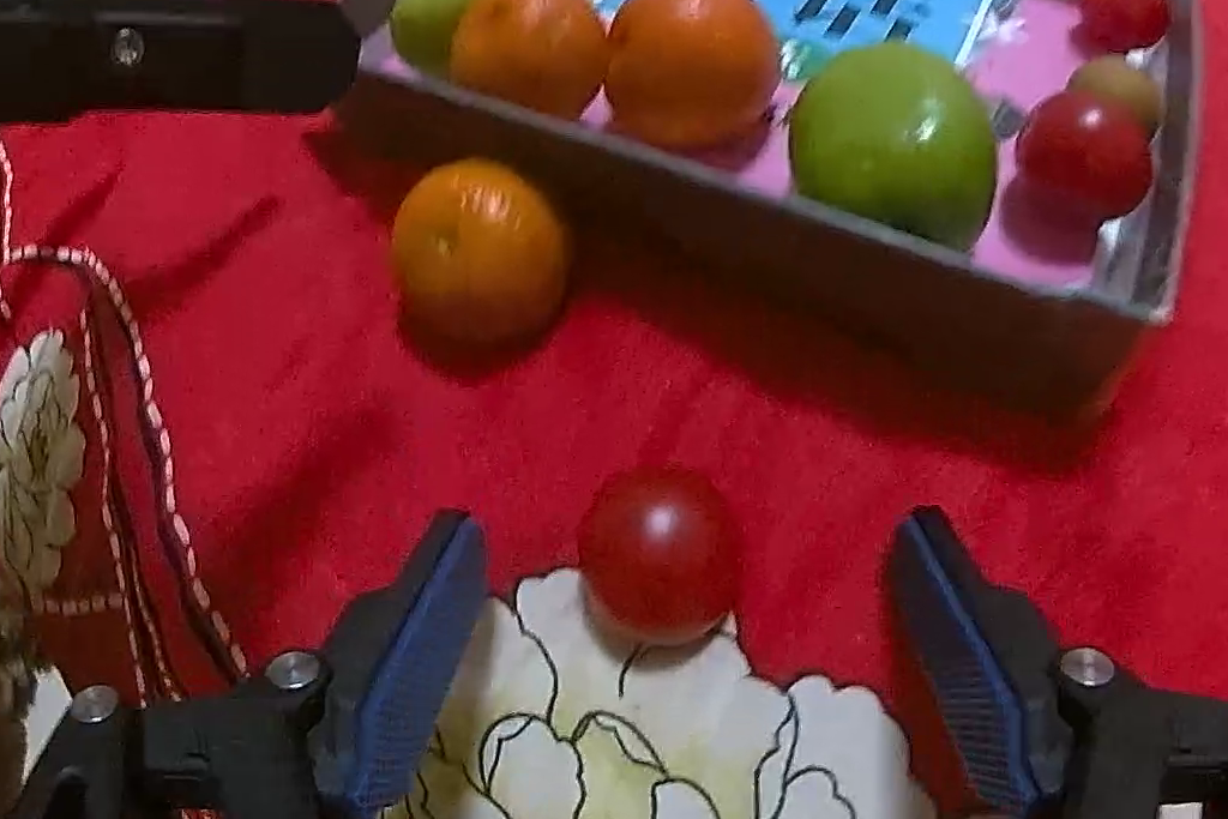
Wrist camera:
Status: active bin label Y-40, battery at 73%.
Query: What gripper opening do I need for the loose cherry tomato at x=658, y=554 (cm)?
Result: 2.7
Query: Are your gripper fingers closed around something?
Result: No, my gripper fingers are open and not holding anything.
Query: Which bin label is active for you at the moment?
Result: The active bin label is Y-40.
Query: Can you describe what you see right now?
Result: My open gripper is over a red cloth with a pale flower pattern, with a shiny red round fruit between the fingers, an orange fruit further off, and a box holding more orange, green and red fruit.
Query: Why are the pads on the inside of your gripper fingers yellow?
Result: The pads on my gripper fingers are actually blue, not yellow.
